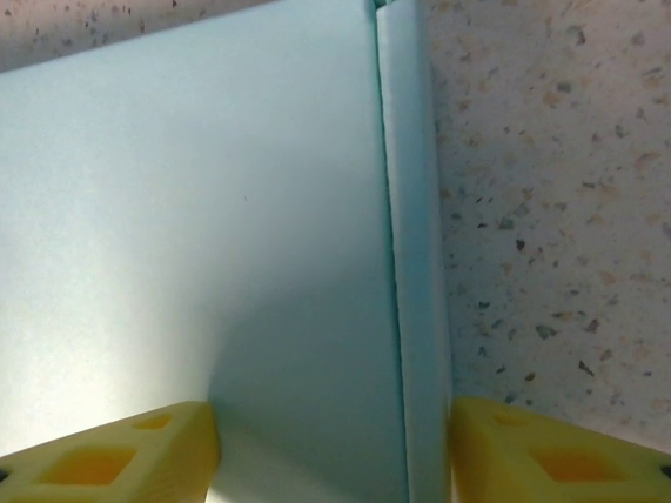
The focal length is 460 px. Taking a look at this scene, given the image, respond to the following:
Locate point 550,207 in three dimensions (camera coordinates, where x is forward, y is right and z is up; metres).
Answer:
(0.104, 0.048, 0.010)

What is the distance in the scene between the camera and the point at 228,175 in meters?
0.083

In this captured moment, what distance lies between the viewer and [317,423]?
84mm

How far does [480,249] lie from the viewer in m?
0.110

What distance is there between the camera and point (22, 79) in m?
0.094

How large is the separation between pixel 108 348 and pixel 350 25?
79 mm

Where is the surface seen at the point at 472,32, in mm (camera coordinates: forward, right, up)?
(103, 31, 49)

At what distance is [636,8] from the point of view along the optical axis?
0.309 feet

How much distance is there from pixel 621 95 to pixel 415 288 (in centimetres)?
6.4

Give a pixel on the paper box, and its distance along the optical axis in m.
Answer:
(179, 198), 0.087 m

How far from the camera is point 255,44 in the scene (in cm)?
7.9

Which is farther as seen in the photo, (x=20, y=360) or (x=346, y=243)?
(x=20, y=360)

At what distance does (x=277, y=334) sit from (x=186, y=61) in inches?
2.08

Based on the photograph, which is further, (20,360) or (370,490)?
(20,360)

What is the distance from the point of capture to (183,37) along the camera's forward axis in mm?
83

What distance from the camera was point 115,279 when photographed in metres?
0.093

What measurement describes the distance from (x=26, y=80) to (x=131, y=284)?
4.9 centimetres
